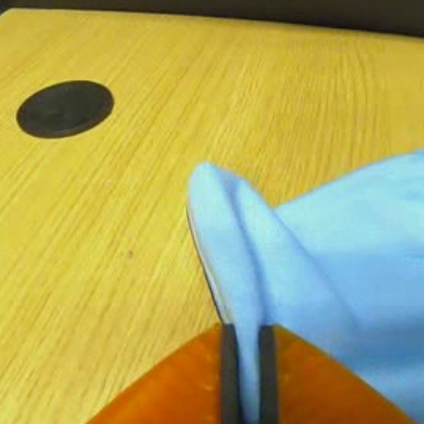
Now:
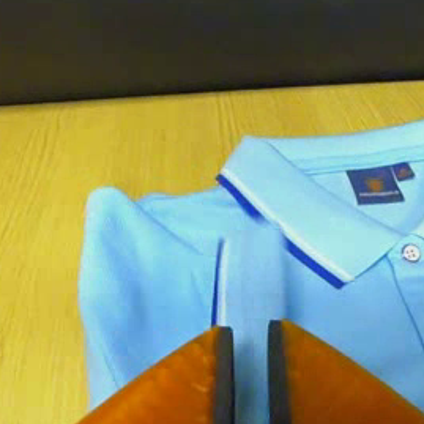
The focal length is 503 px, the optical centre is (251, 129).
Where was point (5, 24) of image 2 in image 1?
out of view
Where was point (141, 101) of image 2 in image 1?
out of view
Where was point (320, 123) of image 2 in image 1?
out of view
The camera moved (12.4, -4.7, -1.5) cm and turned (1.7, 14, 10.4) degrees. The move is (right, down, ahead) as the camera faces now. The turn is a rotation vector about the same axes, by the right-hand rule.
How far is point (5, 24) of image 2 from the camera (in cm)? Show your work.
Same point in image 1: out of view, so can't triangulate
Depth by eye ≈ 30.2 cm
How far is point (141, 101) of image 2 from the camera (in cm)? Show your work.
Same point in image 1: out of view, so can't triangulate
Depth by eye ≈ 35.3 cm
